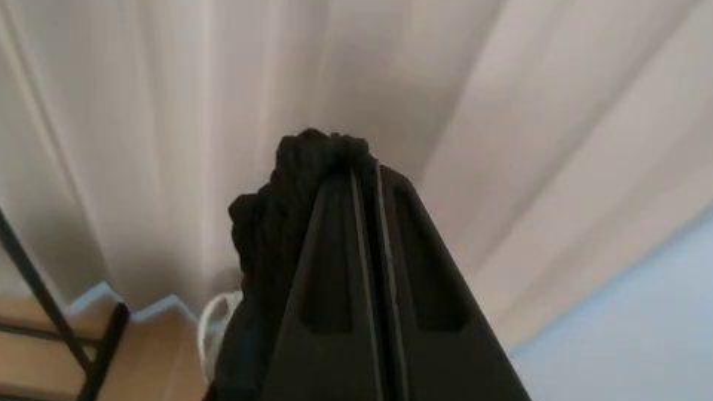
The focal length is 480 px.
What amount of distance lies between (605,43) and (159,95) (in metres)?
0.611

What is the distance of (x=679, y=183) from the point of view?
2.396ft

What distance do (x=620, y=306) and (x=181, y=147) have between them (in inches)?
32.23

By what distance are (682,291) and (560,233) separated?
19.2 cm

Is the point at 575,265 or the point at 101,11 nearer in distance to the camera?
the point at 101,11

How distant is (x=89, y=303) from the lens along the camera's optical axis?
1.296m

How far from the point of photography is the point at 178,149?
0.801 meters

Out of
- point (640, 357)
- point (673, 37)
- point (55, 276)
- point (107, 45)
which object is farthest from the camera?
point (55, 276)

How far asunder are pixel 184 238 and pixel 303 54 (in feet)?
1.818

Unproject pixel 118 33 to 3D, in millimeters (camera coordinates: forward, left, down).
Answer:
(653, 331, -233)

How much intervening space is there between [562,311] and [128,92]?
0.935 metres

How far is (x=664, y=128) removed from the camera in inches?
26.14

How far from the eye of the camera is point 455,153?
734 mm

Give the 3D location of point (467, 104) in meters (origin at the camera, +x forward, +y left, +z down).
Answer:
(0.659, -0.149, -0.129)

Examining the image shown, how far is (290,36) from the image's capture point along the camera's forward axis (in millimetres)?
610

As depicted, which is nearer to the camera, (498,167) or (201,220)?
(498,167)

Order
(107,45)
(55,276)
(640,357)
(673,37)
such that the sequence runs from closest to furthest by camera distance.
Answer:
1. (673,37)
2. (107,45)
3. (640,357)
4. (55,276)

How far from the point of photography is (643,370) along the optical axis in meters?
0.808

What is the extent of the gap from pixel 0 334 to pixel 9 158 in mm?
629

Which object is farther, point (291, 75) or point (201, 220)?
point (201, 220)

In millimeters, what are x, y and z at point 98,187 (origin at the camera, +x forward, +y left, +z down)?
(875, 480, -24)

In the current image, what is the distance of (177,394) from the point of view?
120.7cm

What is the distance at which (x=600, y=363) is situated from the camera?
91.0 centimetres
